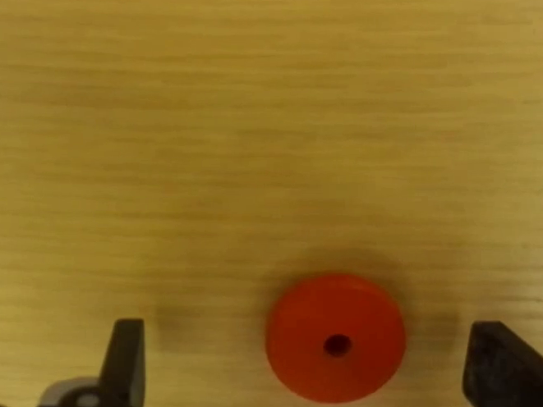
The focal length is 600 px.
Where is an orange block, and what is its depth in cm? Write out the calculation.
Location: (335, 320)
Opposite edges: (265, 338), (406, 338)
Size in the image = 406 - 265 = 141 px
Real size: about 3.7 cm
Distance = focal length * real size / size in the image = 600 * 3.7 / 141 = 15.7 cm
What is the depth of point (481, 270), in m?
0.16
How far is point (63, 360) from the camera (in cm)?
17.8
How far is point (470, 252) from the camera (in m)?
0.16
